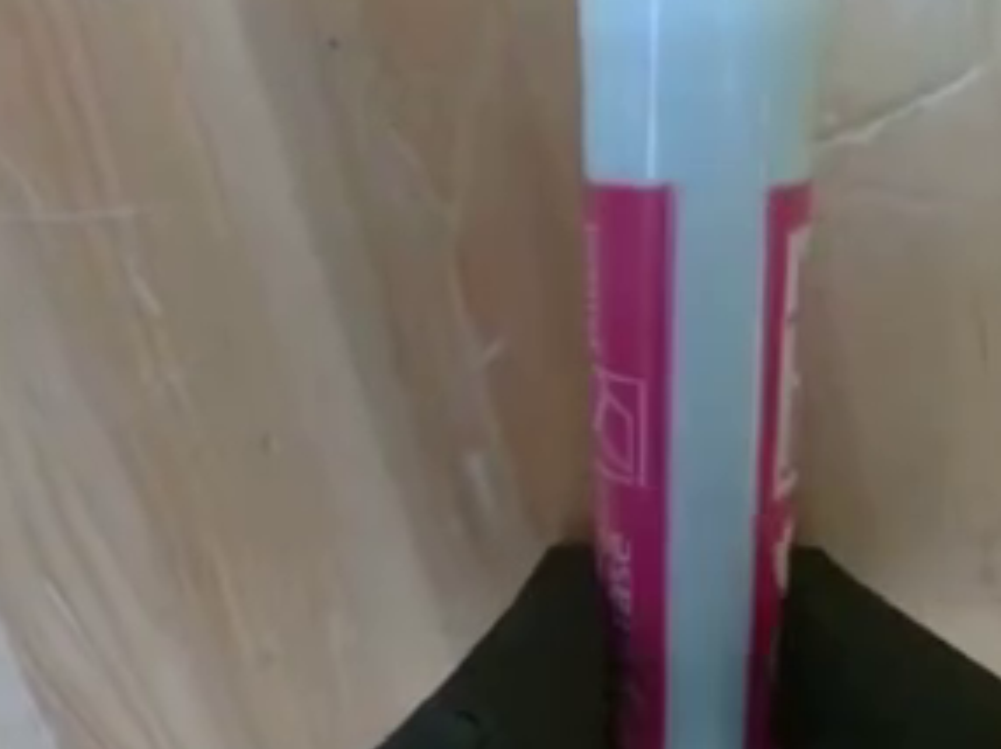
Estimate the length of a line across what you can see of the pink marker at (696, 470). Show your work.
Actual span: about 1.5 cm
Edges: (596, 470), (792, 470)
Span in the image = 792 - 596 = 196 px
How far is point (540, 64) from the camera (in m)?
0.085
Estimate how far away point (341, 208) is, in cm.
8.9
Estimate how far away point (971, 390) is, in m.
0.092
